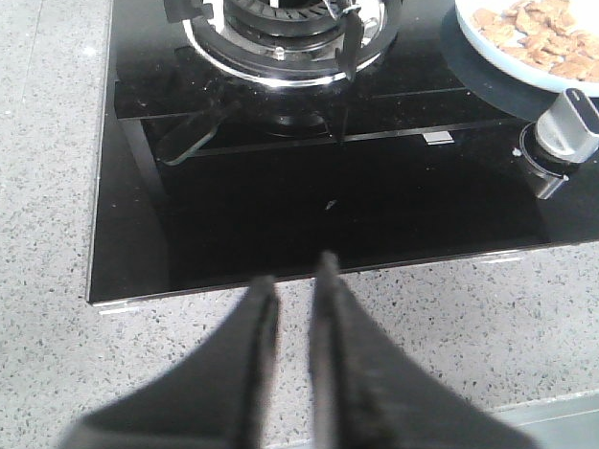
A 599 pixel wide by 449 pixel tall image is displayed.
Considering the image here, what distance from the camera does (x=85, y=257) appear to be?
0.924 ft

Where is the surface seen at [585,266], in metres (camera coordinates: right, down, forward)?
(0.175, 0.026, 0.290)

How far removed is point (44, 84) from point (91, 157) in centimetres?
8.4

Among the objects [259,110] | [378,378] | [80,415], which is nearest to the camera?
[378,378]

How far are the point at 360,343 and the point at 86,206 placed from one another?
26.0 centimetres

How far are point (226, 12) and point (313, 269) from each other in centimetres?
21.7

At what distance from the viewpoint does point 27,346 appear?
255 mm

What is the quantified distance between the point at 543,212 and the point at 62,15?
0.40 meters

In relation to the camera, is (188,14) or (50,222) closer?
(50,222)

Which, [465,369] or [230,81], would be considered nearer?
[465,369]

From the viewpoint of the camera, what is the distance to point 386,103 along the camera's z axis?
349 millimetres

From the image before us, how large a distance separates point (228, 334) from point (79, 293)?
0.21m

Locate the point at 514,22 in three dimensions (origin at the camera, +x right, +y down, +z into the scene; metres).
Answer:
(0.184, -0.173, 0.397)

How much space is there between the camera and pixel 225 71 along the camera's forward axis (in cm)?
35.5

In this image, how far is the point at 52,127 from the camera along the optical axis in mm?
330

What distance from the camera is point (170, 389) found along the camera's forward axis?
0.229 ft

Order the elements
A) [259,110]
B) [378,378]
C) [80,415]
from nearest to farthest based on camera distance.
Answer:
[378,378] → [80,415] → [259,110]

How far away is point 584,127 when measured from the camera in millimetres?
293

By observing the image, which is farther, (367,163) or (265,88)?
(265,88)

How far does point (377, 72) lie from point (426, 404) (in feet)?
1.10

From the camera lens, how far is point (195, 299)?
0.27m

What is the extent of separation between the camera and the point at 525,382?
0.26 meters

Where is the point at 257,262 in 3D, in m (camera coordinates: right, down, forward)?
(-0.025, 0.023, 0.281)
